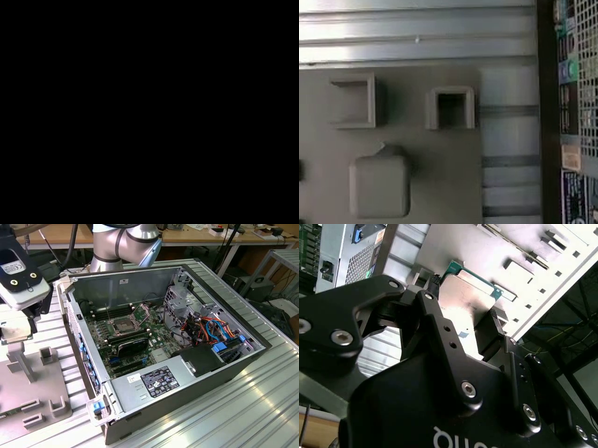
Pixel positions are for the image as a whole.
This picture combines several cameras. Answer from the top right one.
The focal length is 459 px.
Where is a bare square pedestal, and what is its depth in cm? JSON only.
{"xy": [380, 186], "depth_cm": 22.0}
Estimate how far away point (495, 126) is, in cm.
36.2
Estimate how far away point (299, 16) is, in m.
0.37
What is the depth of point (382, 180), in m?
0.22
